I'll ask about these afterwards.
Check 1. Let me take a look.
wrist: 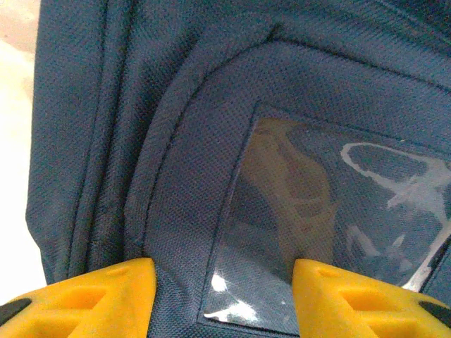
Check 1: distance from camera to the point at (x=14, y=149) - 10 cm
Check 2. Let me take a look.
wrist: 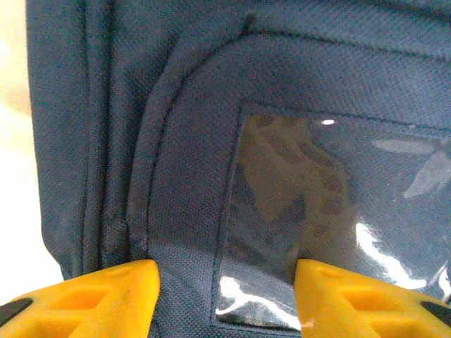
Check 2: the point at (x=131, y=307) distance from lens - 7 cm
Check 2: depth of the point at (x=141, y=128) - 8 cm
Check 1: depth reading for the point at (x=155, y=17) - 8 cm
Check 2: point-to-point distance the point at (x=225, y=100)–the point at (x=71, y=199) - 6 cm
